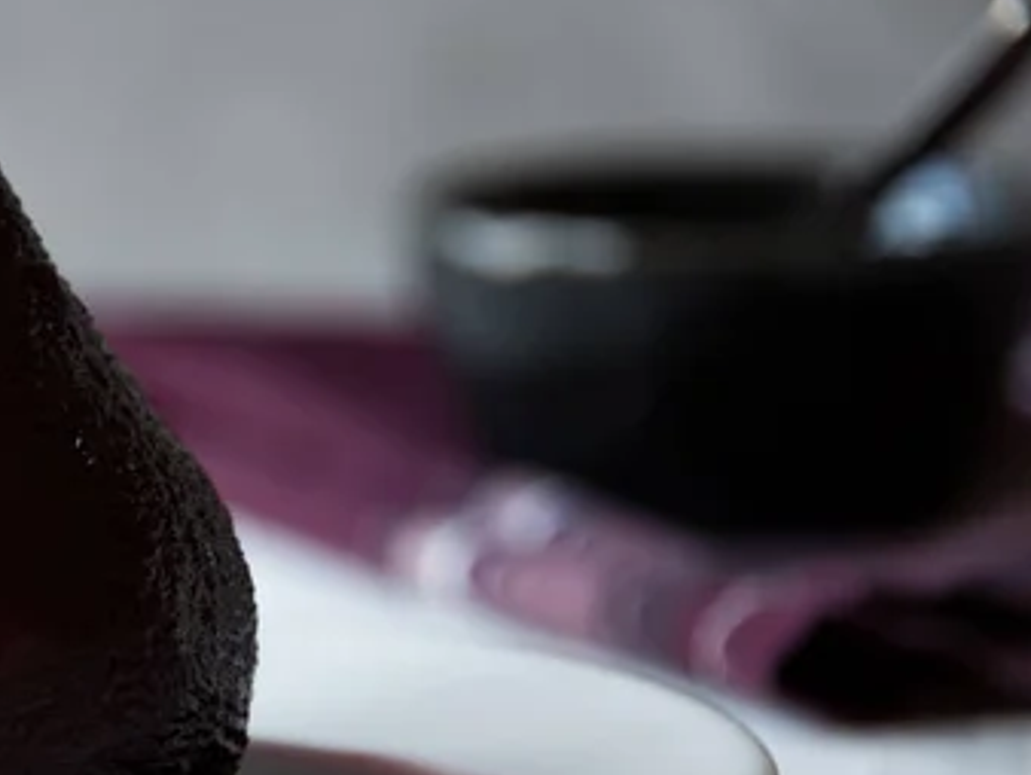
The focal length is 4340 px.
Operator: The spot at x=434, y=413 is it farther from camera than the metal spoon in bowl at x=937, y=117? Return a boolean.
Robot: true
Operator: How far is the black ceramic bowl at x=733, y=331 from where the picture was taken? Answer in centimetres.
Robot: 76.4 centimeters
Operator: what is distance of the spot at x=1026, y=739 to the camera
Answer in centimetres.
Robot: 62.7 centimeters
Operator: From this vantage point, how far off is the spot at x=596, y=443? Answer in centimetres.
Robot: 78.5 centimeters
